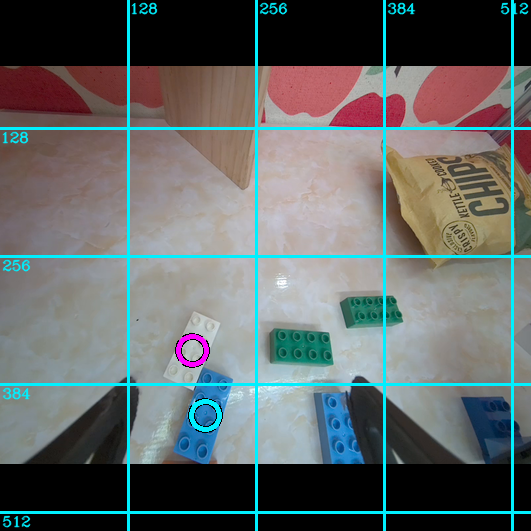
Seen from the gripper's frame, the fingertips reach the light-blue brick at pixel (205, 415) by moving 0.036 m to the left, 0.116 m down and 0.056 m forward.
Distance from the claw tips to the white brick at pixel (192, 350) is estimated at 0.140 m.
